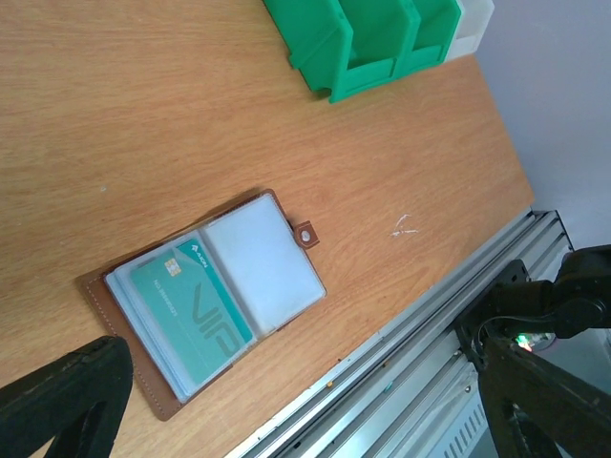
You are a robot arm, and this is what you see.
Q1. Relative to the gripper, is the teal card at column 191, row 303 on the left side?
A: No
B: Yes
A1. B

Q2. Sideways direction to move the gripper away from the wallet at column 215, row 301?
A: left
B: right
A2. B

